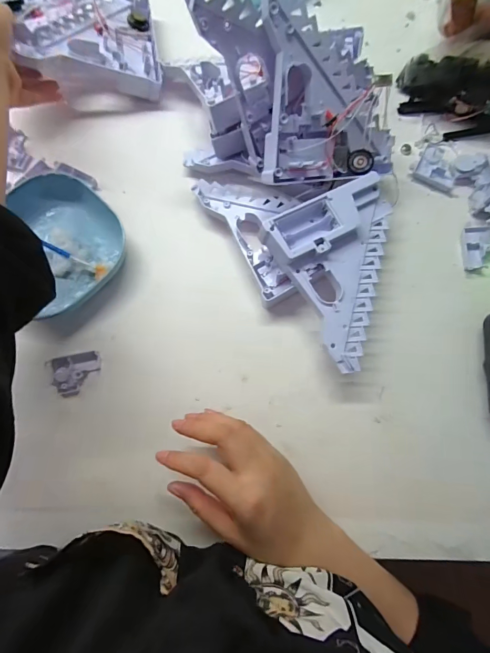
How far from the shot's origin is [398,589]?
310 mm

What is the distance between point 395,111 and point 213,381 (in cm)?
38.1

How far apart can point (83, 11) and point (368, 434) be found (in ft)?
1.818

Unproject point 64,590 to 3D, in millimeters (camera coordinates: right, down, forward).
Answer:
(-90, 133, 185)

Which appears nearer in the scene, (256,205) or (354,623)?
(354,623)

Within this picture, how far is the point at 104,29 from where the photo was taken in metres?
0.419

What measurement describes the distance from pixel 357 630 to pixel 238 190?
0.389 meters

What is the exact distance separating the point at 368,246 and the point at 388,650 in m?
0.312

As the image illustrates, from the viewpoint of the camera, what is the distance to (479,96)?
0.394m

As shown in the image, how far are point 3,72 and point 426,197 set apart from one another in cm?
42.5

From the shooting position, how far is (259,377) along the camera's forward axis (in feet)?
1.205

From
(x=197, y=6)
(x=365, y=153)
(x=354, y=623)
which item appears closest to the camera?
(x=354, y=623)

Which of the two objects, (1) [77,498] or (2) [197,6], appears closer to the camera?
(2) [197,6]

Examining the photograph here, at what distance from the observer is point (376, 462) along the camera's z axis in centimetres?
34.7

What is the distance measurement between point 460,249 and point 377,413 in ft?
0.650

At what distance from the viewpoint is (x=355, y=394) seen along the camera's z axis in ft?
1.186

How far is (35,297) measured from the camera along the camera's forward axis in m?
0.296

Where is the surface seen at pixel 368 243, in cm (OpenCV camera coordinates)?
(12.3, -8.2, 36.4)

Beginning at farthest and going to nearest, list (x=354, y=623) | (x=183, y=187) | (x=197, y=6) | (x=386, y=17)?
(x=386, y=17)
(x=183, y=187)
(x=197, y=6)
(x=354, y=623)

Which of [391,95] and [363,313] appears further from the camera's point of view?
[391,95]

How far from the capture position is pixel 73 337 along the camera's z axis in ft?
1.230

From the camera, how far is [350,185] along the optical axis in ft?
1.168

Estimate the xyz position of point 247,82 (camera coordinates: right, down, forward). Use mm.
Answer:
(2, -241, 364)
